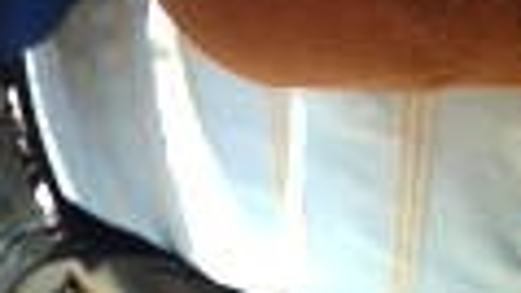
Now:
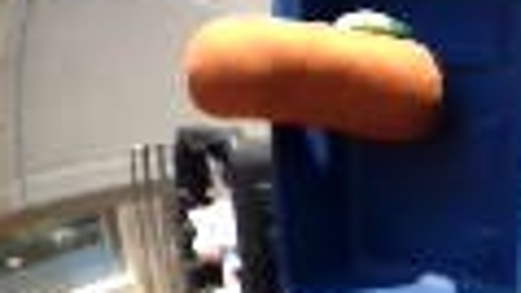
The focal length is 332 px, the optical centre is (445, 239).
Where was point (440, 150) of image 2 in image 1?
out of view
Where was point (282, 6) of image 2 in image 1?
out of view
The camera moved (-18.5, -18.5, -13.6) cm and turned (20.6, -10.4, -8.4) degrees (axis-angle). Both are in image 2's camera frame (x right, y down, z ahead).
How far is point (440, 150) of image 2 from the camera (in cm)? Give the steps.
In image 1: out of view, so can't triangulate
Estimated depth ≈ 30.3 cm
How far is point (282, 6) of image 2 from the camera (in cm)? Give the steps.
In image 1: out of view, so can't triangulate
Estimated depth ≈ 24.4 cm
